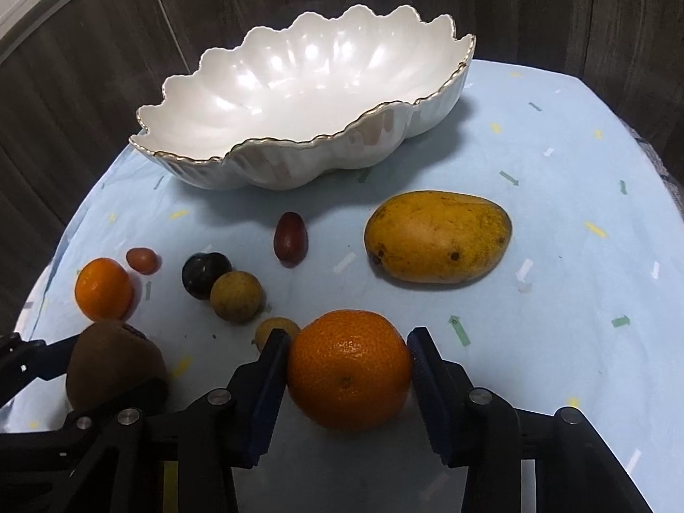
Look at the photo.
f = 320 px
1. Does the reddish oval fruit located at [290, 233] measure wider than 3 centimeters across?
No.
2. In three-dimensional space, how far apart are the kiwi located at [112, 359] and the white scalloped bowl located at [305, 100]? Measure in cm. Reply in plain English.
They're about 27.2 centimeters apart.
3. I'd like the distance from the camera to the reddish oval fruit located at [290, 233]. Measure in cm. Reply in plain English.
About 17.4 centimeters from the camera.
4. Which sits further from the lens, the white scalloped bowl located at [305, 100] or the kiwi located at [112, 359]? Reply in plain English.
I'd go with the white scalloped bowl.
